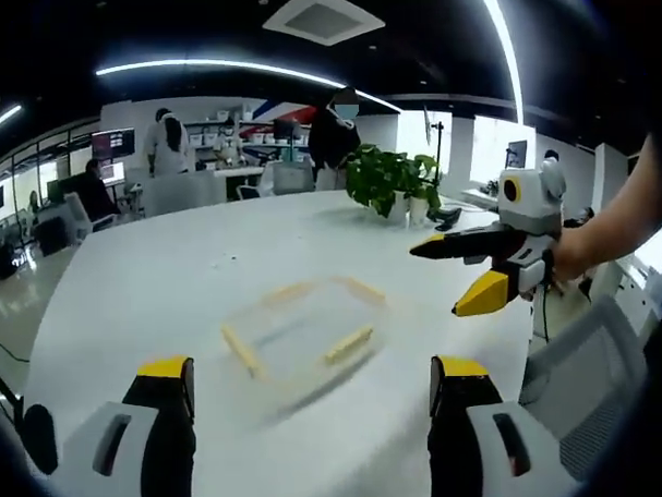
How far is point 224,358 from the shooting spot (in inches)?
9.56

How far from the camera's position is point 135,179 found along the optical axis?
2.505 metres

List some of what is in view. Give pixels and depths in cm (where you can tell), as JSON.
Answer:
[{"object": "white table", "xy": [166, 281], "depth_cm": 37.6}, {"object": "potted green plant", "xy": [394, 176], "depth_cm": 73.7}, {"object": "grey chair", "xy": [591, 380]}, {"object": "clear plastic food container", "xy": [299, 331]}]

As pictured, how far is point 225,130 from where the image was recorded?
4.818 metres

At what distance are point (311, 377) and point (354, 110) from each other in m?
1.964

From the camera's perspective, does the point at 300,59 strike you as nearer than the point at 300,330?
No

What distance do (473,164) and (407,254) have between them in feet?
18.490

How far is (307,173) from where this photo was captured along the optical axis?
2917mm

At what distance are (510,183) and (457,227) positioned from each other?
0.799 metres

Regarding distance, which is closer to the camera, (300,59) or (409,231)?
(409,231)

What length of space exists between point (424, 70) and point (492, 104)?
1.949 m

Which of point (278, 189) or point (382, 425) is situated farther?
point (278, 189)

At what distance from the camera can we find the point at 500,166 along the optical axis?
163.70 inches

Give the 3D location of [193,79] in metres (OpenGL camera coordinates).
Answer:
(-2.970, 3.763, -3.364)

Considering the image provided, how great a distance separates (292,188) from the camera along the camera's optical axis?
2.891 metres

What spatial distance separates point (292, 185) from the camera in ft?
9.455

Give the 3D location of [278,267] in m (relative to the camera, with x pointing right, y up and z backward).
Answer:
(-0.109, -0.040, -0.474)

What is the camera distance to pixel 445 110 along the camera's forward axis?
475.6cm
